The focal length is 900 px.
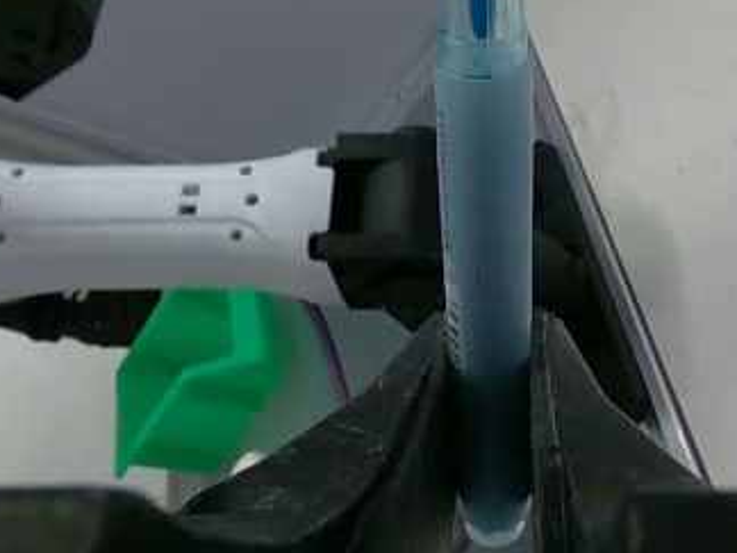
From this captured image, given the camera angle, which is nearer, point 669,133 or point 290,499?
point 290,499

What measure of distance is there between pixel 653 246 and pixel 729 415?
0.344ft

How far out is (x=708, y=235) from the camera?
42.3 cm

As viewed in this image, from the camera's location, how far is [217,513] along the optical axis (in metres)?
0.076

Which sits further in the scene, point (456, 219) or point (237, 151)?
point (237, 151)

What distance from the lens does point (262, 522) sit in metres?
0.073

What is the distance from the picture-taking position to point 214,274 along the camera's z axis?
1.442 ft

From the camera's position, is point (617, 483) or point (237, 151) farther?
point (237, 151)

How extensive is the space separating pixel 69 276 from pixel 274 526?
1.295 feet

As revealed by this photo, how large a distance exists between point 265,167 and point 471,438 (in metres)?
0.324

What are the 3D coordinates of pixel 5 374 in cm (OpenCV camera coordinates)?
(-88.8, 23.9, 242.5)

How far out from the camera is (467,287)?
0.364ft

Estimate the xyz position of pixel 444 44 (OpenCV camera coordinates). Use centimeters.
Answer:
(0.8, -2.4, 9.2)

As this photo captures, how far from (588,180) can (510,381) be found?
0.417 m

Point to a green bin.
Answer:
[201,367]

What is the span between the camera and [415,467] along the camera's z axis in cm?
9.3

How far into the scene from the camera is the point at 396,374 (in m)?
0.117

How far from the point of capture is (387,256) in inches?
15.79
